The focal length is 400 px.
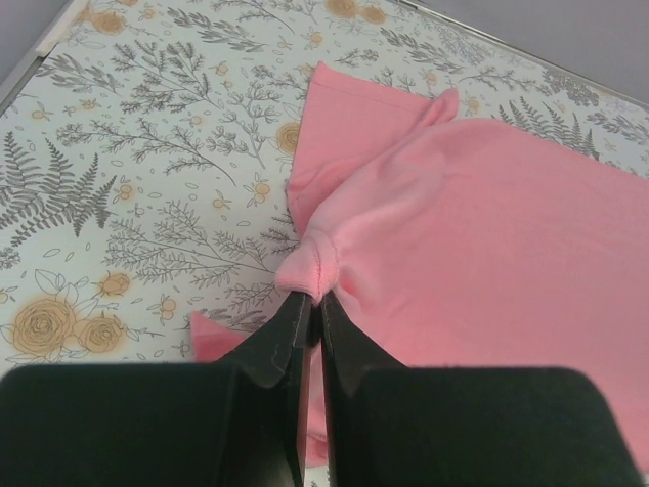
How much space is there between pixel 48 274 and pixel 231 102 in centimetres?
22.3

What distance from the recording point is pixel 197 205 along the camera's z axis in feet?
1.146

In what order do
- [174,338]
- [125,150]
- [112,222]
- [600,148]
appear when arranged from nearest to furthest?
1. [174,338]
2. [112,222]
3. [125,150]
4. [600,148]

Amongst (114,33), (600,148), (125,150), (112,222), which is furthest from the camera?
(600,148)

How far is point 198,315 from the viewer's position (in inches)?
12.43

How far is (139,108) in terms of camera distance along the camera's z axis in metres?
0.370

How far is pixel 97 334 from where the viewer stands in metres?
0.296

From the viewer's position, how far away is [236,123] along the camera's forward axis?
0.387 metres

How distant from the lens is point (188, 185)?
1.161 ft

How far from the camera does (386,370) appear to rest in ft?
0.109

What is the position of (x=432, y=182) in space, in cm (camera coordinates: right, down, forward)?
(10.5, -5.9, 39.4)

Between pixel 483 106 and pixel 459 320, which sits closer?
pixel 459 320

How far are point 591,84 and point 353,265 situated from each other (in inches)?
17.05

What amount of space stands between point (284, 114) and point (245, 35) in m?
0.107

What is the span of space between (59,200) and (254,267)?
0.556ft

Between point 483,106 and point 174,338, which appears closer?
point 174,338

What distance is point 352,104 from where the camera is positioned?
0.426 m

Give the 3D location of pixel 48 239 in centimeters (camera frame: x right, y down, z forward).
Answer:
(-21.9, -0.3, 31.2)

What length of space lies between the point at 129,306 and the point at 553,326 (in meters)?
0.378

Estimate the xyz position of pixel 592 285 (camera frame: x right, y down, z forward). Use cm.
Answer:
(27.2, 4.3, 40.8)

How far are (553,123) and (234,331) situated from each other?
1.441ft

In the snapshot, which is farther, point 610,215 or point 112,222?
point 610,215

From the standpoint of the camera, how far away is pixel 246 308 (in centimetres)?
32.7
